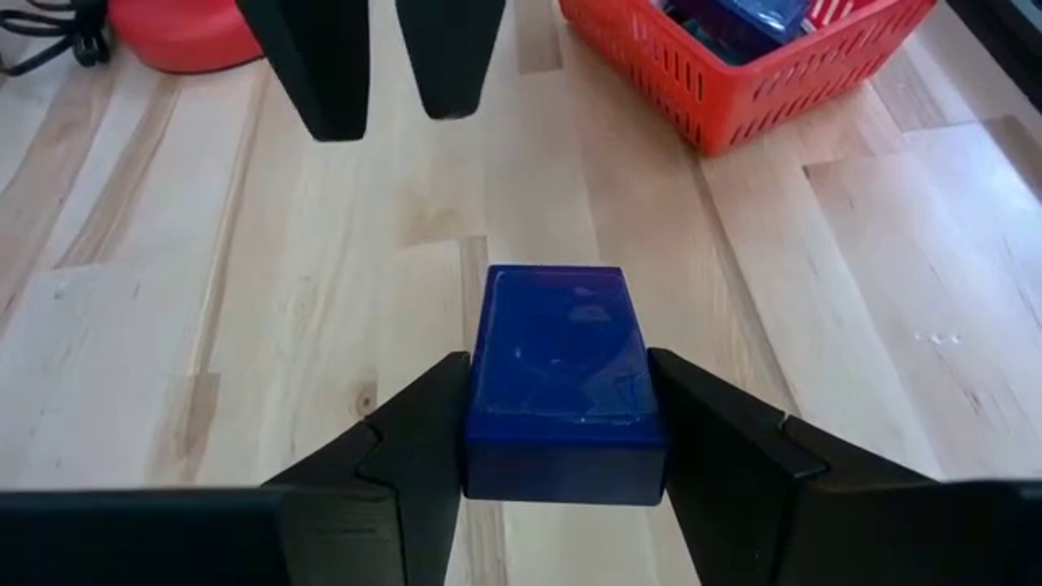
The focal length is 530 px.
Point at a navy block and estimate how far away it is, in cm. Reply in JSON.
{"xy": [567, 378], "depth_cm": 9.5}
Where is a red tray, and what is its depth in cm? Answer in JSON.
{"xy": [766, 90], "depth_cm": 19.4}
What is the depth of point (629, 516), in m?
0.16
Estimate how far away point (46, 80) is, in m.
0.33
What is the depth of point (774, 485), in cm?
6.2
